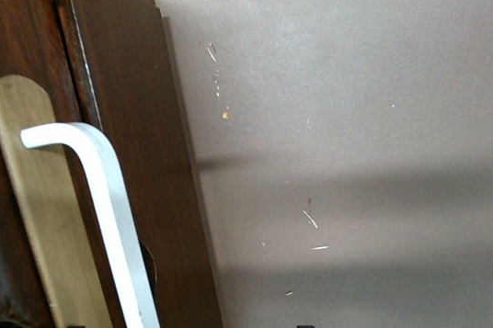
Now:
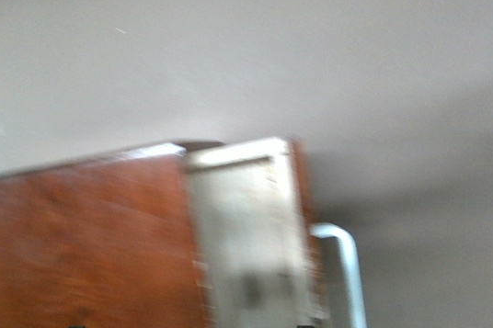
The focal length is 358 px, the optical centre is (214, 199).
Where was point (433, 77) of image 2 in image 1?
out of view
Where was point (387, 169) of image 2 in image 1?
[467, 19]
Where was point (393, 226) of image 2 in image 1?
[472, 138]
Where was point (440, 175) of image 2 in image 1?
out of view
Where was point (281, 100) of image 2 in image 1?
out of view
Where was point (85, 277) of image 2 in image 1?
out of view
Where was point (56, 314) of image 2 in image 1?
out of view
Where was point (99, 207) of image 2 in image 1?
out of view
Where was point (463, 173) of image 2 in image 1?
out of view
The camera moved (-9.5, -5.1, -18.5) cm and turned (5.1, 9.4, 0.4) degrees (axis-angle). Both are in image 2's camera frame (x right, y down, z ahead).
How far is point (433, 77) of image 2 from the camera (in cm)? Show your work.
Match in image 1: out of view, so can't triangulate
Depth ≈ 40.1 cm
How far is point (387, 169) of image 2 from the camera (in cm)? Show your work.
Match in image 1: (467, 19)
Lens distortion: small
With the camera's turn undone = (467, 19) rotated by (-5.1, -9.4, -0.4) degrees = (379, 70)
Parallax in y = 70 - 169 = -99 px
Pixels from centre = 70 - 199 = -129 px
Depth = (focal length * move down - pixels from centre * move ahead) / parallax = (358 * (-5.1) - (-129) * (-18.5)) / (-99) = (-1825.8 - 2386.5) / (-99) = -4212.3 / (-99) = 42.5 cm
